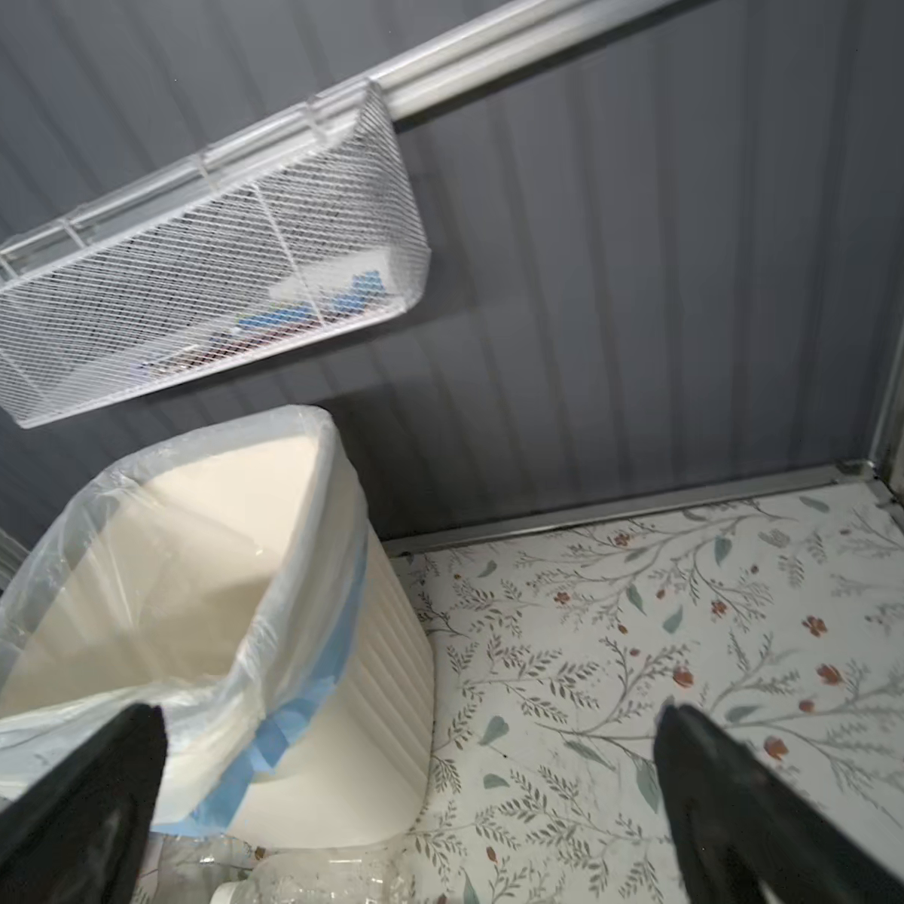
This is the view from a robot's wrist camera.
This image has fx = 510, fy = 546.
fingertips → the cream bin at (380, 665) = 11.9 inches
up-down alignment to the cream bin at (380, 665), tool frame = down 8.7 inches
